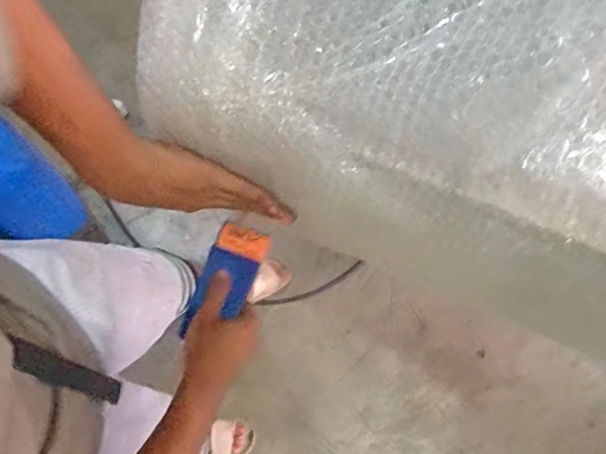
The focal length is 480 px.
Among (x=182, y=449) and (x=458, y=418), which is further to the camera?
(x=458, y=418)

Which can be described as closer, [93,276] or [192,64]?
[192,64]

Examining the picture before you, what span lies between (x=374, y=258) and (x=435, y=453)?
1.790 ft

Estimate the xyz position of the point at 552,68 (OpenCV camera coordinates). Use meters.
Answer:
(0.150, -0.095, 0.276)

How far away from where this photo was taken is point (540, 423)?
124.6 cm

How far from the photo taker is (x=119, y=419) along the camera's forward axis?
579mm

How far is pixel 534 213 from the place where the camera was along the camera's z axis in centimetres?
34.7

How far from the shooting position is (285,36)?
35.3 cm

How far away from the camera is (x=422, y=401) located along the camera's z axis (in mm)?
1280

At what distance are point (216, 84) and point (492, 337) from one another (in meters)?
1.178

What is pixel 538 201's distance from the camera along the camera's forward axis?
1.122 ft

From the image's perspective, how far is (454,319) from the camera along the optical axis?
4.272ft

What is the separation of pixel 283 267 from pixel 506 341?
0.661 m

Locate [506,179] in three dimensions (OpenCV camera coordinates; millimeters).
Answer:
(152, -35, 344)

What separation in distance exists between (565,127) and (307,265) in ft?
3.660

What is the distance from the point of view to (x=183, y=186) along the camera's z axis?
1.454 ft

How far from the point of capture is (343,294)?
135.1cm

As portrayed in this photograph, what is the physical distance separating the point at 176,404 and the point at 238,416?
83.8cm

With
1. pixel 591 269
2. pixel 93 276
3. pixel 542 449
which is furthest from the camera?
pixel 542 449

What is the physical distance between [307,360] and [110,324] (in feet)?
2.600

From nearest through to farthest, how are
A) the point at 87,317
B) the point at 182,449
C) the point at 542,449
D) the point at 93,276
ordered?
the point at 182,449
the point at 87,317
the point at 93,276
the point at 542,449

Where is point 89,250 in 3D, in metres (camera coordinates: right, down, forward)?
(-0.289, 0.033, 0.668)

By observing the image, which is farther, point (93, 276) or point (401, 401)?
point (401, 401)
